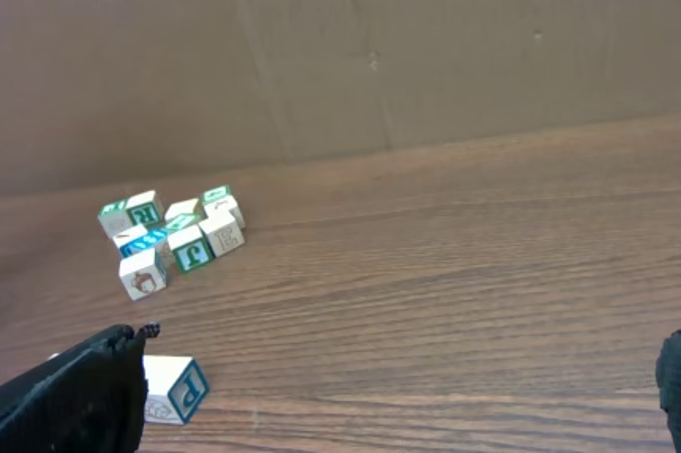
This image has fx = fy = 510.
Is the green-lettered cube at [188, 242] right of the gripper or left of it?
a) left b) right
a
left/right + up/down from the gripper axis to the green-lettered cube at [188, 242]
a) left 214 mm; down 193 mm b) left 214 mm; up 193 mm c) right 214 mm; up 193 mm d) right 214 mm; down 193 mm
a
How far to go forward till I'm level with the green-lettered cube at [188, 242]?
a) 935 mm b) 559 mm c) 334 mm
c
